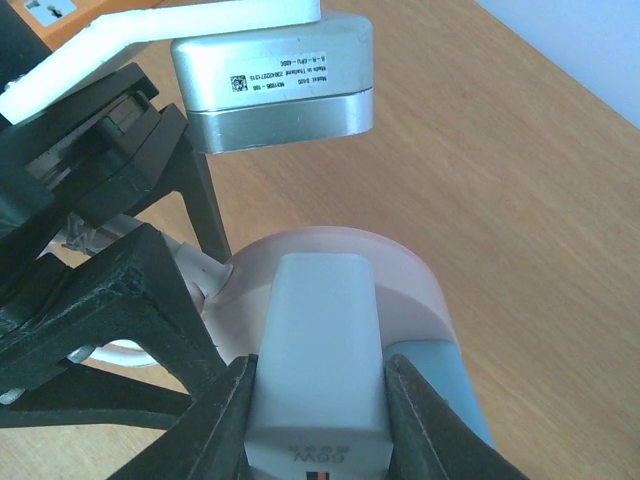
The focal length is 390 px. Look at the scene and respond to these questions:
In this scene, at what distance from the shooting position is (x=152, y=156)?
0.353 ft

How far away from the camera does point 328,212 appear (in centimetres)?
34.9

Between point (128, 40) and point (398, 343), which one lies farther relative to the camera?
point (398, 343)

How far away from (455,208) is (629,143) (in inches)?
8.42

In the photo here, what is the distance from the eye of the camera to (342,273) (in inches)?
3.99

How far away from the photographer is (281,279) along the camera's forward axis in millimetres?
101

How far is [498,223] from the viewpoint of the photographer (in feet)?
1.187

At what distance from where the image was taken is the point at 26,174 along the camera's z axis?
0.220 feet

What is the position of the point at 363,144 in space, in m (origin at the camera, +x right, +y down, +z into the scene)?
(0.044, -0.088, 0.372)

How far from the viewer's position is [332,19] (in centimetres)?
7.6

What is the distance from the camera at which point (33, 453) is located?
0.899 ft

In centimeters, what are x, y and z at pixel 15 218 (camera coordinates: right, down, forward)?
(-5.0, -0.3, 6.5)

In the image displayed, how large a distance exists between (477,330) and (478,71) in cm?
26.9

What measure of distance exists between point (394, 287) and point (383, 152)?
0.272 metres

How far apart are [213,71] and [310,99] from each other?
0.020m

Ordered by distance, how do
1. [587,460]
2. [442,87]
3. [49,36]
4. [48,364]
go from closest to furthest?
1. [48,364]
2. [587,460]
3. [49,36]
4. [442,87]

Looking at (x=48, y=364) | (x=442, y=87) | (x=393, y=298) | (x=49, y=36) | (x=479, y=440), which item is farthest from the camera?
(x=442, y=87)

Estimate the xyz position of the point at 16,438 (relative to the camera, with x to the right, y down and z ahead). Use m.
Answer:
(-0.213, 0.142, 0.275)

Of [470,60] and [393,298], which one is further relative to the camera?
[470,60]

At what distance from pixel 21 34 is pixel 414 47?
1.284 feet

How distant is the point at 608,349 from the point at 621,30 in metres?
0.300

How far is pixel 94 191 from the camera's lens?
93 millimetres

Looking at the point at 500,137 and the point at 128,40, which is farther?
the point at 500,137
